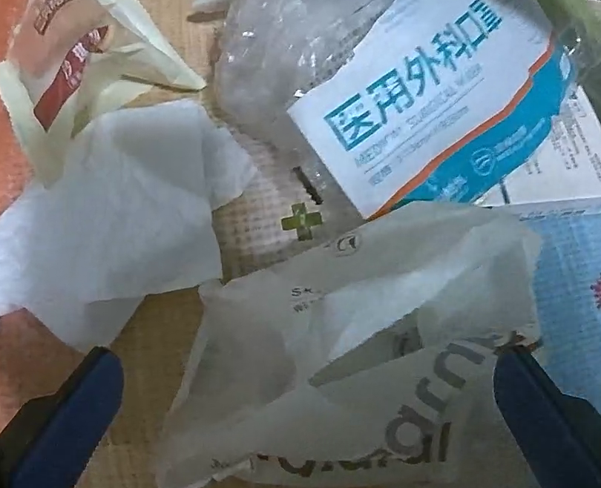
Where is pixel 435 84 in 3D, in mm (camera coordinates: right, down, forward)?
(47, -55, 147)

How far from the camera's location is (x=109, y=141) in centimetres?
18.0

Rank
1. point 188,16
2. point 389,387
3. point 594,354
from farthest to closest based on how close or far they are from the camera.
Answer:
point 188,16
point 594,354
point 389,387

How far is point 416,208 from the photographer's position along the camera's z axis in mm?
145

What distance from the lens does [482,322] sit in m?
0.13

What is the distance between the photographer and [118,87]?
0.666 feet

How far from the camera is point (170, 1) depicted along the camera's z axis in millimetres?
228

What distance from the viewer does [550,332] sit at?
0.18 meters

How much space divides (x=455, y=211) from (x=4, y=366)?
7.14 inches

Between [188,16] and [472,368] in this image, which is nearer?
[472,368]

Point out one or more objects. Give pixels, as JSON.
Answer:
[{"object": "white plastic bag", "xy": [347, 353]}]

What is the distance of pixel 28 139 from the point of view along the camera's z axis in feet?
0.50

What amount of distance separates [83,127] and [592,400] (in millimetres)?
274

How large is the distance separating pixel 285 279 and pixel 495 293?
0.216ft

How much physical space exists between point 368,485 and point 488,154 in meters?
0.14

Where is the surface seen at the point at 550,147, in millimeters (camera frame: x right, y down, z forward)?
(119, -45, 190)

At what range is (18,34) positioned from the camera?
14.4 cm
